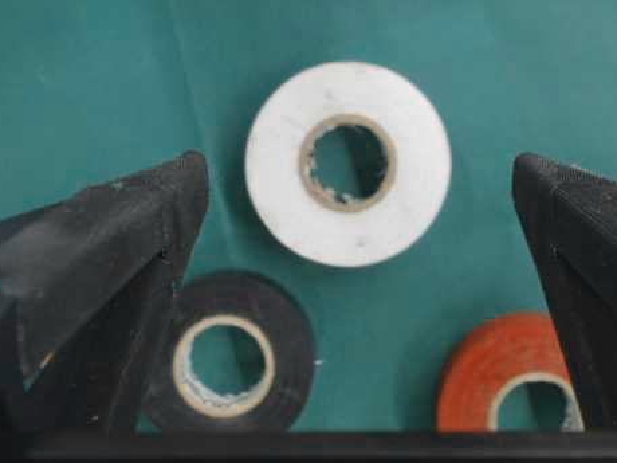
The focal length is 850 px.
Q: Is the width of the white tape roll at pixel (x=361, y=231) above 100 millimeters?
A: nope
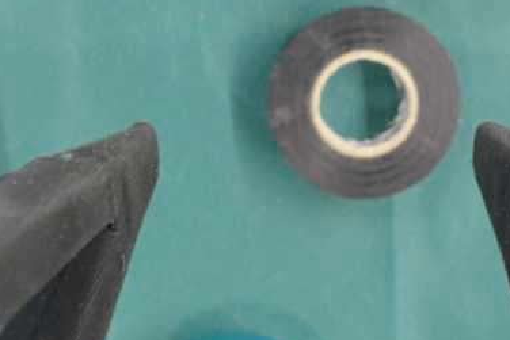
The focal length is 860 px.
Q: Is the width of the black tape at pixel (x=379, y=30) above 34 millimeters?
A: yep
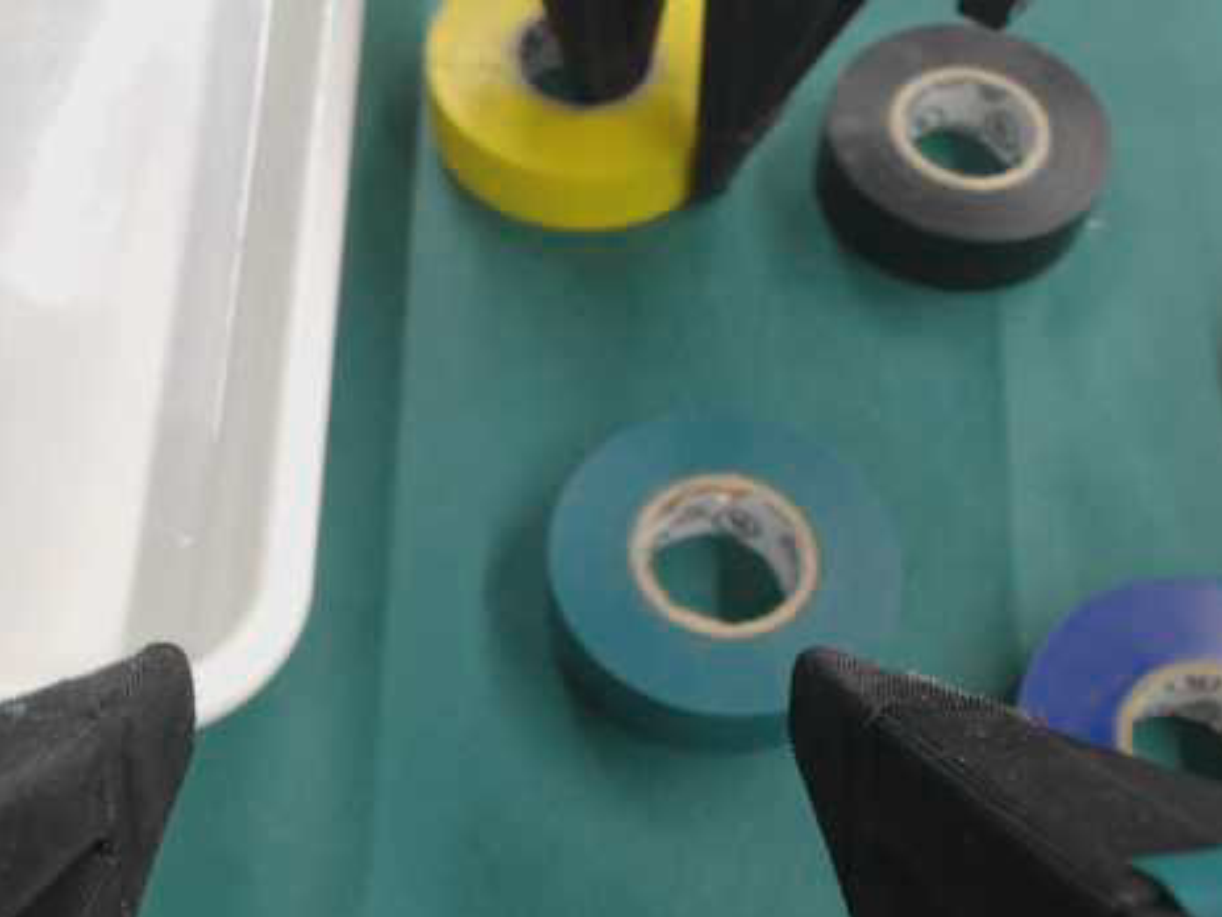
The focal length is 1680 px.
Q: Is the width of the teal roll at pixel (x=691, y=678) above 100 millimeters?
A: nope
